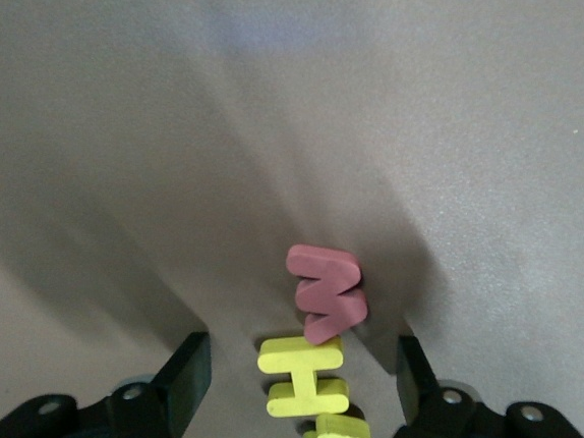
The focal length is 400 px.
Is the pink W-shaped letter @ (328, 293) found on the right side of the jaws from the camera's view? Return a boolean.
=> true
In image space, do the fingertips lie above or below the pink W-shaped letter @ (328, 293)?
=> below
